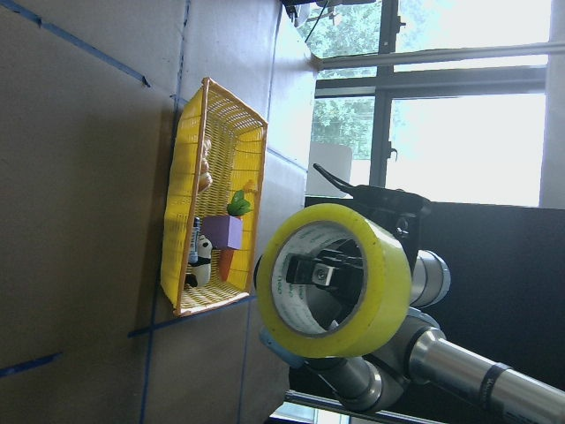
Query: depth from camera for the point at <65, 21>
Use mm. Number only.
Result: 492
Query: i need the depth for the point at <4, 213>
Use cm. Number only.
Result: 43.8
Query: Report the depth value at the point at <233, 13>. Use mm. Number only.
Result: 862
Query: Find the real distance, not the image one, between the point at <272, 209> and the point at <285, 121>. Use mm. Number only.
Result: 263
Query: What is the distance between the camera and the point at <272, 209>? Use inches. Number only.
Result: 44.3
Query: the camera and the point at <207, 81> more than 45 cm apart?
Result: yes
